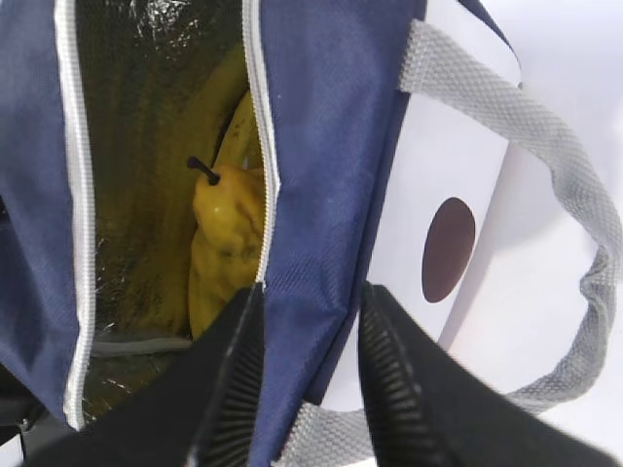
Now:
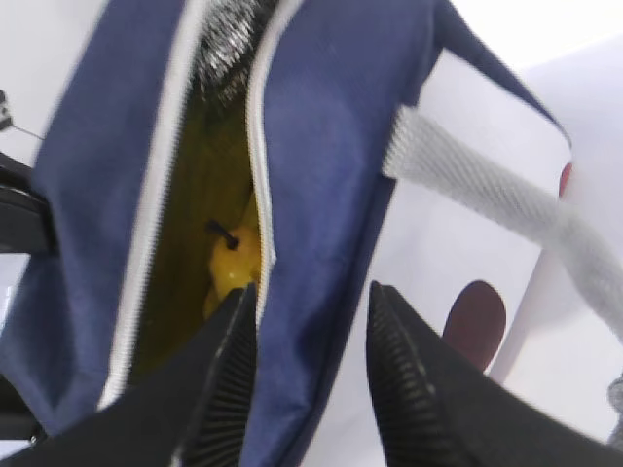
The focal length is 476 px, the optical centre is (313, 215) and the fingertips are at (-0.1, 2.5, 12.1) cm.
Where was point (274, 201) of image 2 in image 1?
[277, 127]
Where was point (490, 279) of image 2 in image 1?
[462, 195]
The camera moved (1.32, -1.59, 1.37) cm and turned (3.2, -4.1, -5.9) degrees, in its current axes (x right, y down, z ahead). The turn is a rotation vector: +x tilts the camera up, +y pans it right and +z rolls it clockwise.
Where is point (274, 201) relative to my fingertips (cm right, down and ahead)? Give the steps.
Same point in image 1: (277, 127)
Lens distortion: small
Corrected for the turn = (277, 127) rotated by (-3.2, 4.1, 5.9) degrees = (319, 153)
Shift in y = 153 − 201 = -48 px
Pixels from centre = 153 − 215 = -62 px
Depth = (focal length × move down − pixels from centre × move ahead) / shift = (476 × (-1.59) − (-62) × 1.37) / (-48) = (-756.84 − (-84.94)) / (-48) = -671.9 / (-48) = 14.0 cm
Right of the camera = (x − centre x) × depth / focal length = (274 − 313) × 14.0 / 476 = -1.1 cm
Down from the camera = (y − centre y) × depth / focal length = (201 − 215) × 14.0 / 476 = -0.4 cm
Offset = (right, down, depth) − fingertips = (-1.1, -0.4, 14.0) − (-0.1, 2.5, 12.1) = (-1.0, -2.9, 1.9) cm
Would the fingertips close on that exact spot? no
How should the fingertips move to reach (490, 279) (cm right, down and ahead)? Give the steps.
Same point in image 1: (462, 195)
Lens distortion: small
Corrected for the turn = (462, 195) rotated by (-3.2, 4.1, 5.9) degrees = (500, 239)
Shift in y = 239 − 279 = -40 px
Pixels from centre = 239 − 215 = 24 px
Depth = (focal length × move down − pixels from centre × move ahead) / shift = (476 × (-1.59) − 24 × 1.37) / (-40) = (-756.84 − 32.88) / (-40) = -789.72 / (-40) = 19.7 cm
Right of the camera = (x − centre x) × depth / focal length = (490 − 313) × 19.7 / 476 = 7.3 cm
Down from the camera = (y − centre y) × depth / focal length = (279 − 215) × 19.7 / 476 = 2.6 cm
Offset = (right, down, depth) − fingertips = (7.3, 2.6, 19.7) − (-0.1, 2.5, 12.1) = (7.4, 0.1, 7.6) cm
Would the fingertips close on that exact spot? no
